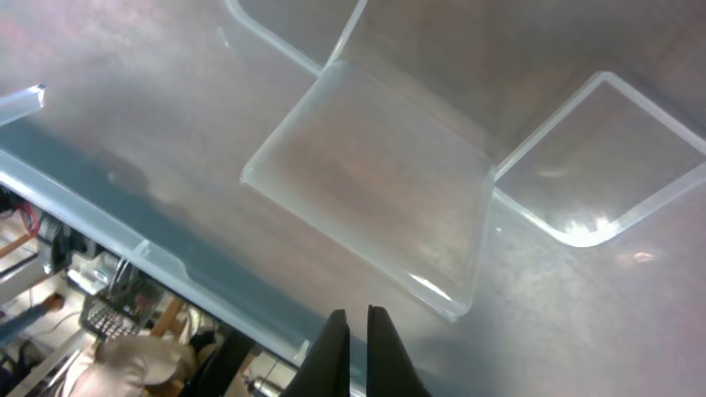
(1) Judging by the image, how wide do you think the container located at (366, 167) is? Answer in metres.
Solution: ~0.141 meters
